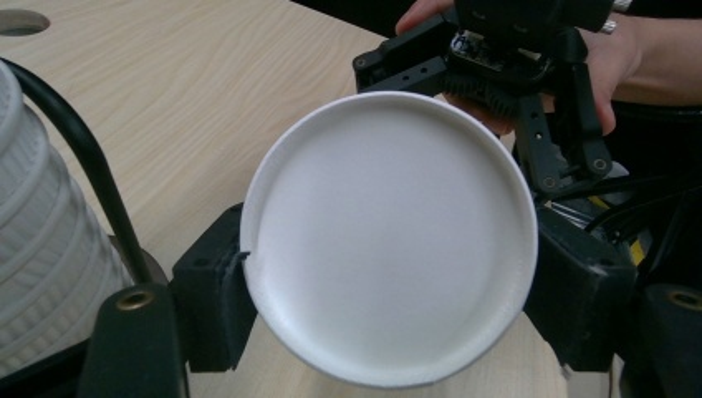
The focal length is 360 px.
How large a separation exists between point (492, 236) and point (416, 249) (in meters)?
0.017

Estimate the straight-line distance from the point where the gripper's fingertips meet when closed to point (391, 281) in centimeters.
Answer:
3.6

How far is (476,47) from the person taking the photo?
0.596 feet

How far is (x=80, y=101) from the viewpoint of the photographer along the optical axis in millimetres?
284

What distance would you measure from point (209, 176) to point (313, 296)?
0.692 ft

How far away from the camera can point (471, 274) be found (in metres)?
0.078

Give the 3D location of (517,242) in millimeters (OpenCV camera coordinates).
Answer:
(35, 9, 76)

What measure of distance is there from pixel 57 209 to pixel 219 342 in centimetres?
7.5

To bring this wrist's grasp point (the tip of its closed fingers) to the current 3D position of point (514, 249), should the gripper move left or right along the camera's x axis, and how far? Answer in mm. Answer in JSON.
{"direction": "right", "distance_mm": 25}

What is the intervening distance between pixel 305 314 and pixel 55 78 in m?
0.341

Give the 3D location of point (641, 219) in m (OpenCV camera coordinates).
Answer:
(1.010, 0.070, 1.239)

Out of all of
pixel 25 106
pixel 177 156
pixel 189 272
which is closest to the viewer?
pixel 189 272

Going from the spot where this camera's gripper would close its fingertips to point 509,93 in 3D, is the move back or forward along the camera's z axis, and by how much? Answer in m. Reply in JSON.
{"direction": "forward", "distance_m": 0.065}

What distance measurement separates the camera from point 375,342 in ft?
0.259

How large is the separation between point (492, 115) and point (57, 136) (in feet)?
0.973

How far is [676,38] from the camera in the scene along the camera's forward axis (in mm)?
226

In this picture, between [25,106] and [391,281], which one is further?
[25,106]

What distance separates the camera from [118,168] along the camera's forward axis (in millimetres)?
251

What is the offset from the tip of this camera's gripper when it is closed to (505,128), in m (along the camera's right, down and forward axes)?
(0.075, -0.046, 0.084)

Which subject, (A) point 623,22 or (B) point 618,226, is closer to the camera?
(A) point 623,22

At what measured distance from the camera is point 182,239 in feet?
0.744

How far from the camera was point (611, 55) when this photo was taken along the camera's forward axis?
0.632 ft

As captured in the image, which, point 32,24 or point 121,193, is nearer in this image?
point 121,193

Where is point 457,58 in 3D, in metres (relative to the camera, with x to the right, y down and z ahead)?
(0.054, -0.072, 0.183)

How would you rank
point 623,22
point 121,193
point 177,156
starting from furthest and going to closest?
1. point 177,156
2. point 121,193
3. point 623,22

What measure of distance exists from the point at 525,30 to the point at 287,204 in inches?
5.76

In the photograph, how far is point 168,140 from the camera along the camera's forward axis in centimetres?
27.8
